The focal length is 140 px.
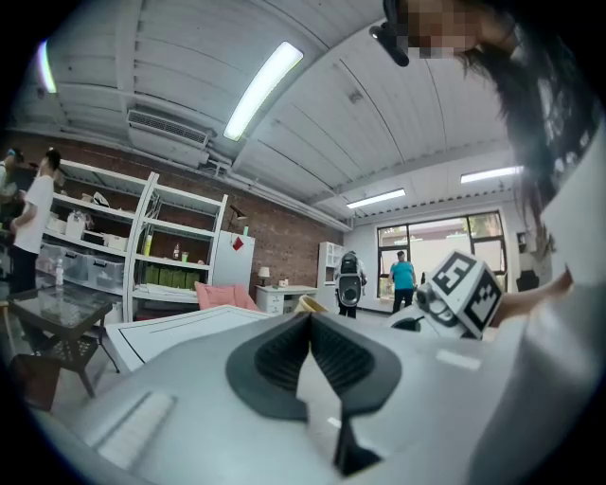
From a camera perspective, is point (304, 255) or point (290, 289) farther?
point (304, 255)

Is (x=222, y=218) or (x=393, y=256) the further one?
(x=393, y=256)

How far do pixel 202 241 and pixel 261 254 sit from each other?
1.214 metres

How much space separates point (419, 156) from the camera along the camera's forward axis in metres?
1.849

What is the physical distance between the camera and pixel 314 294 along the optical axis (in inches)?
127.05

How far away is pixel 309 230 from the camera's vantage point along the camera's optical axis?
398.1cm

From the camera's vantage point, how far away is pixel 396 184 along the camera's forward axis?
9.056 ft

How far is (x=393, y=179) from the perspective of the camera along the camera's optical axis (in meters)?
2.296

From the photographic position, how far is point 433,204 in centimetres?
320.3

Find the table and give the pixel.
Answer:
(180, 326)

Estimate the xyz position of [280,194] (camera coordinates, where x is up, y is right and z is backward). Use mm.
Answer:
(988, -559, -2853)

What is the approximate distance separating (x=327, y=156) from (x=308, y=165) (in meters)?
0.411

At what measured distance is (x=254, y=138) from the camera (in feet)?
5.490

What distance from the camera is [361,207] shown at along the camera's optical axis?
407.5 cm

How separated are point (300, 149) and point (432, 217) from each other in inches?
164.90

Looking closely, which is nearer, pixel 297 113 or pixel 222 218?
pixel 297 113

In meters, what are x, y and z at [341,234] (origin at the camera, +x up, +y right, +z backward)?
(0.275, 1.224, -5.079)

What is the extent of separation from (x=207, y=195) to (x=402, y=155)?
3.537 metres
